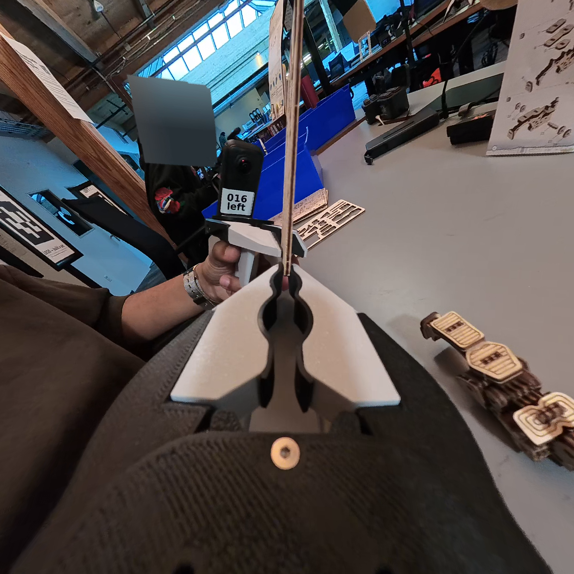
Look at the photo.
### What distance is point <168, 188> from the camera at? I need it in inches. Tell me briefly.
About 42.4 in.

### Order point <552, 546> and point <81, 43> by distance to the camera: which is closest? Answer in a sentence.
Point <552, 546> is closer to the camera.

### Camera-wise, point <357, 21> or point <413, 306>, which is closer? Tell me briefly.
Point <413, 306>, it seems.

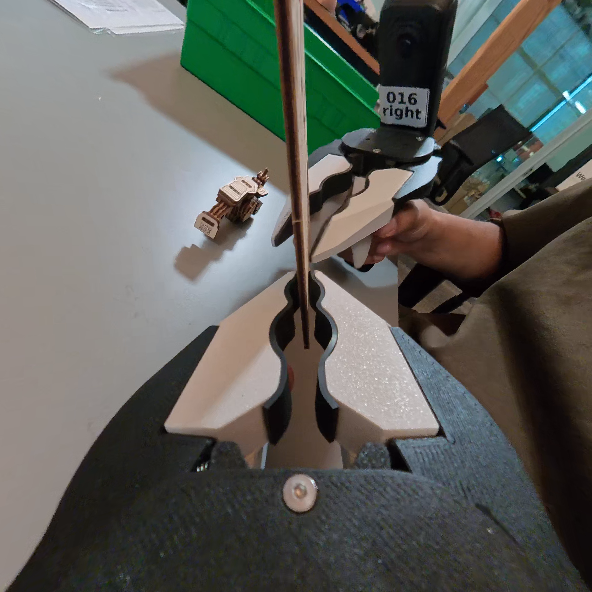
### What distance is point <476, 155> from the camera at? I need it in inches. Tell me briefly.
About 75.2 in.

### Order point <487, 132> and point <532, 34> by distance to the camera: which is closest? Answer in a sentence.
Point <487, 132> is closer to the camera.

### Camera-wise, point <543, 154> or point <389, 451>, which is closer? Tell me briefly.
Point <389, 451>, it seems.

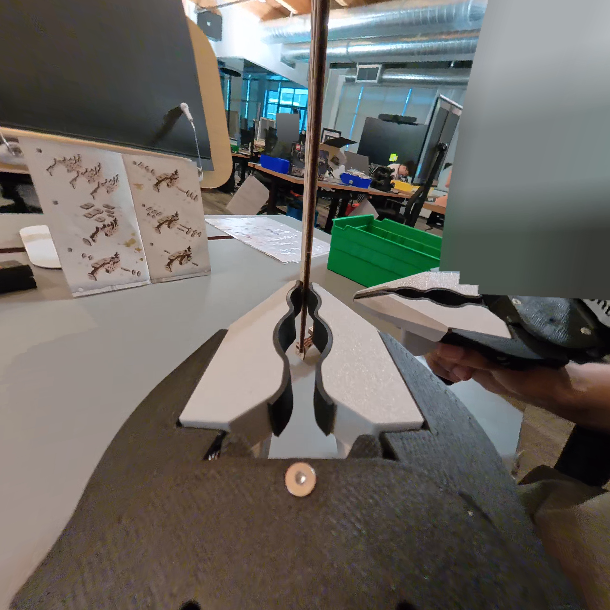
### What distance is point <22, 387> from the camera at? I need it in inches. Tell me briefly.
About 7.9 in.

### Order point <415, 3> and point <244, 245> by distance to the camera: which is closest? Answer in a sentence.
Point <244, 245> is closer to the camera.

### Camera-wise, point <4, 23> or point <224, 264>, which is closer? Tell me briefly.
Point <4, 23>, it seems.

